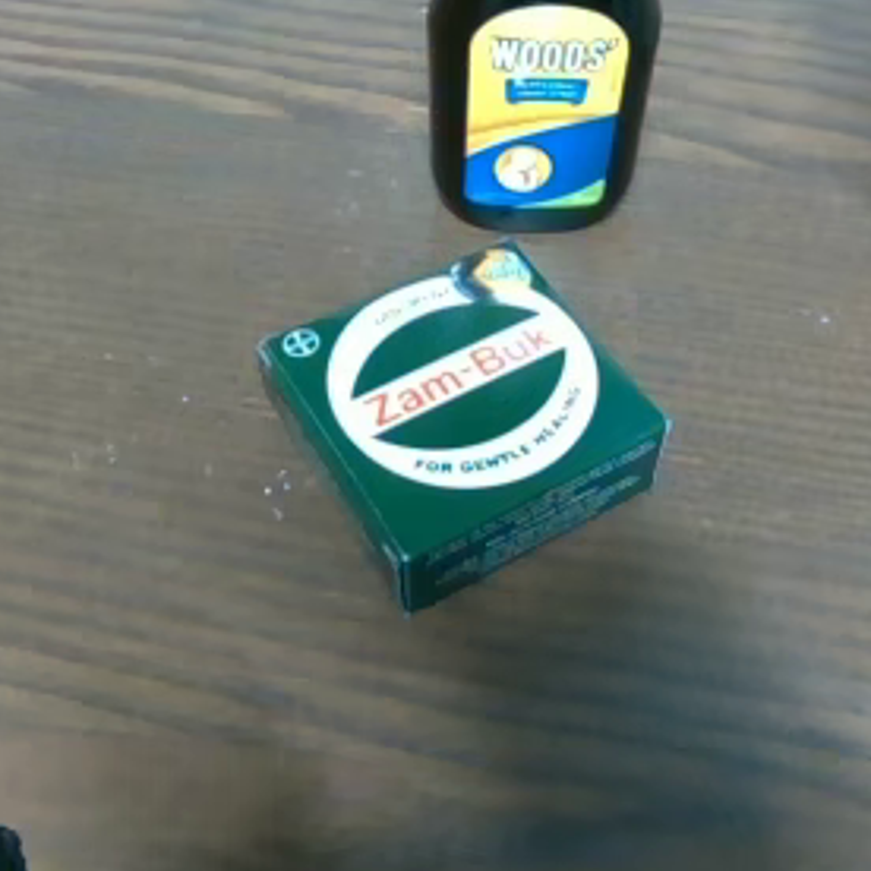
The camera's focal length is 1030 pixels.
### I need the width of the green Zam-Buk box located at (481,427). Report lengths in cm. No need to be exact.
about 6 centimetres

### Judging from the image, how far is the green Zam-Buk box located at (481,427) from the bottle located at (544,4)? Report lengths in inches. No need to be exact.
about 4 inches

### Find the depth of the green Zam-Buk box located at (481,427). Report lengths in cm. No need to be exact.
about 21 centimetres

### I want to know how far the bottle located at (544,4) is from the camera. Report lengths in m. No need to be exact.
about 0.22 metres

